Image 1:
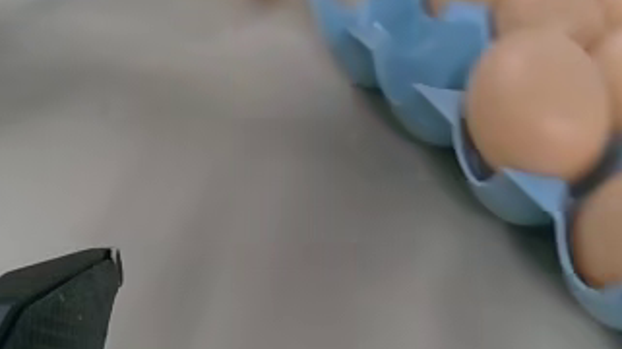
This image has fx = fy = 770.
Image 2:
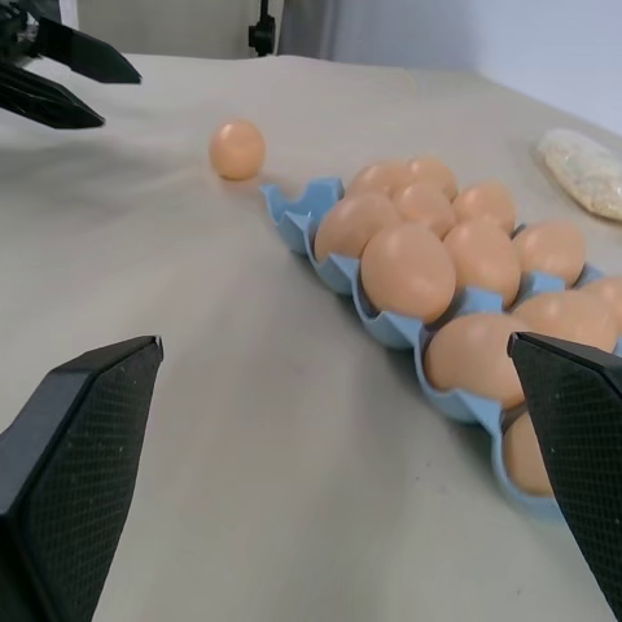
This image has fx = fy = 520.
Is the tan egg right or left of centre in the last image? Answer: right
